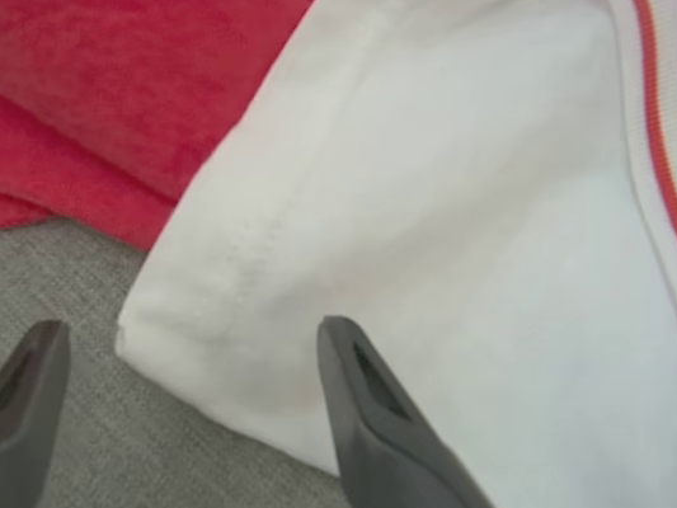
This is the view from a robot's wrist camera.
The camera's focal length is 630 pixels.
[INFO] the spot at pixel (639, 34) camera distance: 5.8 inches
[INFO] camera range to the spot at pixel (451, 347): 4.9 inches
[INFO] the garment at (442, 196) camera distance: 5.0 inches
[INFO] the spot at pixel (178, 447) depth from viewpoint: 4.2 inches
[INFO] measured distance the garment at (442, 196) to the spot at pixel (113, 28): 2.7 inches
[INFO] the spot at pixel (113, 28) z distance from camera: 4.4 inches
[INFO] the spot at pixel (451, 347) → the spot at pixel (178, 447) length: 2.2 inches
